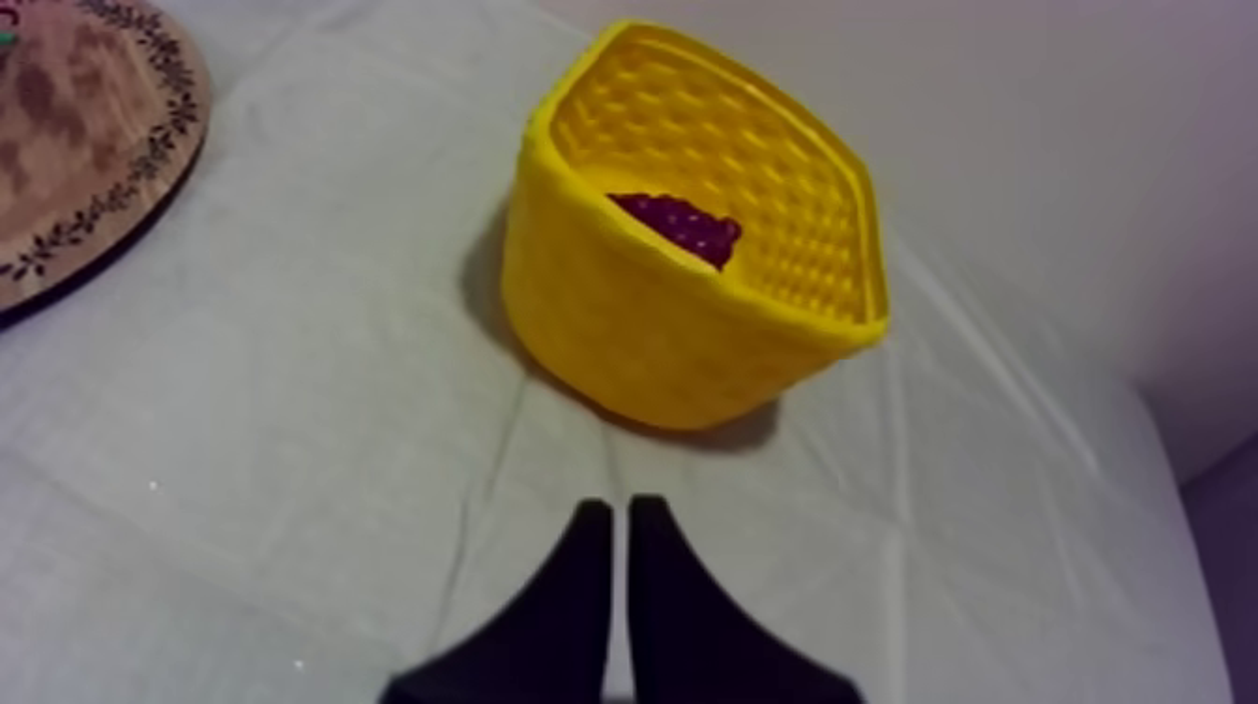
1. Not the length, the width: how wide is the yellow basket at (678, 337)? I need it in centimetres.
about 15.6 cm
